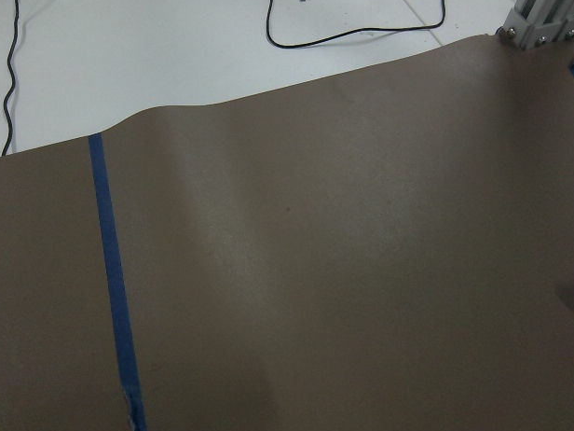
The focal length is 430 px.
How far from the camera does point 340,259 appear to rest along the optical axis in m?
0.28

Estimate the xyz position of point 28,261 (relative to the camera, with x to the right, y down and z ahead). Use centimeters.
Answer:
(-16.8, 3.0, 28.3)

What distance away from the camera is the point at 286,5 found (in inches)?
23.79

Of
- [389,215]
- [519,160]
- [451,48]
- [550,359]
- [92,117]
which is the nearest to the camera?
[550,359]

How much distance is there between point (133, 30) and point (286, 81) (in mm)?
225

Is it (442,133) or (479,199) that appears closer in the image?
(479,199)

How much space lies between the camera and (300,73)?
1.745 feet

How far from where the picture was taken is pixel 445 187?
31.1 cm

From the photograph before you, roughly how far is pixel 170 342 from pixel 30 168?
178 mm

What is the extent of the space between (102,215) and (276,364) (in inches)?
6.21

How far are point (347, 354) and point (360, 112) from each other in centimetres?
19.3

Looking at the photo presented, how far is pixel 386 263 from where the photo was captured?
279mm

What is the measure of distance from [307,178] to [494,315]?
15.1cm

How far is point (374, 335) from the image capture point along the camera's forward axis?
255 mm

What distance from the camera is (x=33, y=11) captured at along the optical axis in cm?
60.0

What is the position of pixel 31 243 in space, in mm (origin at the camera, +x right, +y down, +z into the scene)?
(-170, 19, 289)

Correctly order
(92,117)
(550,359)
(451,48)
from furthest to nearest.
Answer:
(92,117) > (451,48) > (550,359)

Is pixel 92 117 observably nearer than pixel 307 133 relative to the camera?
No

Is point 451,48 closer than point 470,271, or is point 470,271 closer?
point 470,271

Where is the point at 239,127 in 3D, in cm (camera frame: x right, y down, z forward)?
(-3.8, -7.0, 34.3)

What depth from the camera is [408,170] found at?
1.046ft

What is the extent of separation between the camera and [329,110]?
0.35 metres

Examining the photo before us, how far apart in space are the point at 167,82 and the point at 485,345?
444 millimetres
